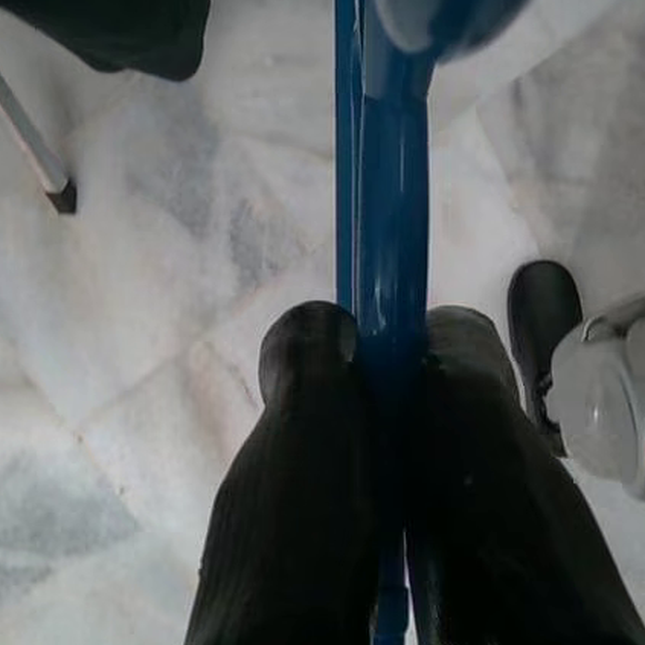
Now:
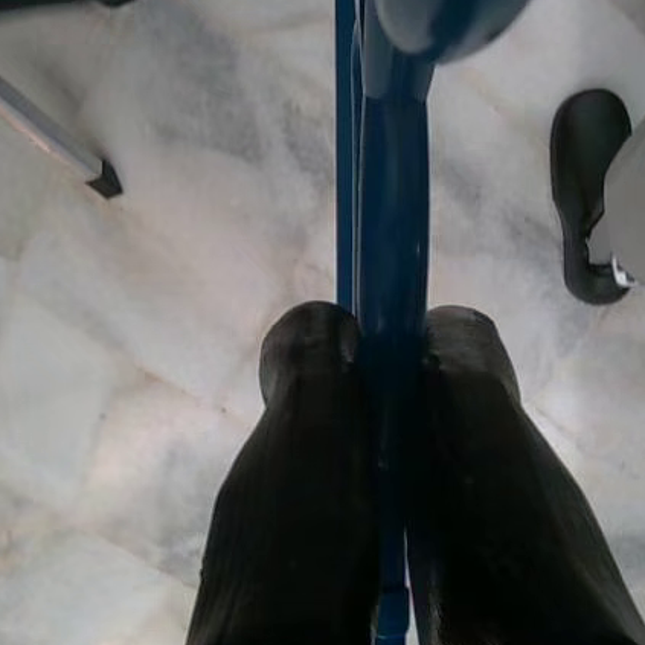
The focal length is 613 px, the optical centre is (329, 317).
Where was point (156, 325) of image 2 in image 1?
[53, 338]
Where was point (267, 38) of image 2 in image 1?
[248, 143]
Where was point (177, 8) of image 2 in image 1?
[188, 86]
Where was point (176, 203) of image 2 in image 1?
[117, 242]
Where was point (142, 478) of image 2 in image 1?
out of view
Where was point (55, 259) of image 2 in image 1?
out of view
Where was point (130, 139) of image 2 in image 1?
[102, 173]
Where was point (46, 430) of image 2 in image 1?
out of view
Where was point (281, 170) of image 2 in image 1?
[217, 252]
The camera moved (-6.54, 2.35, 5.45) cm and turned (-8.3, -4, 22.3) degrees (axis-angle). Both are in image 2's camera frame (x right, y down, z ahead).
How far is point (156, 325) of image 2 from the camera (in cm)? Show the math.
Same point in image 1: (53, 338)
Lens distortion: small
Corrected for the turn = (53, 338) rotated by (8.3, 4, -22.3) degrees = (114, 344)
Disparity in x = 114 - 156 = -42 px
Pixels from centre = 114 - 329 = -215 px
Depth = (focal length * move right - pixels from centre * move ahead) / disparity = (613 * (-6.54) - (-215) * 5.45) / (-42) = (-4009.02 - (-1171.75)) / (-42) = -2837.27 / (-42) = 67.6 cm
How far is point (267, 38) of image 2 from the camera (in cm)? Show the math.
Same point in image 1: (248, 143)
Lens distortion: small
Corrected for the turn = (248, 143) rotated by (8.3, 4, -22.3) degrees = (208, 85)
Disparity in x = 208 - 267 = -59 px
Pixels from centre = 208 - 329 = -121 px
Depth = (focal length * move right - pixels from centre * move ahead) / disparity = (613 * (-6.54) - (-121) * 5.45) / (-59) = (-4009.02 - (-659.45)) / (-59) = -3349.57 / (-59) = 56.8 cm
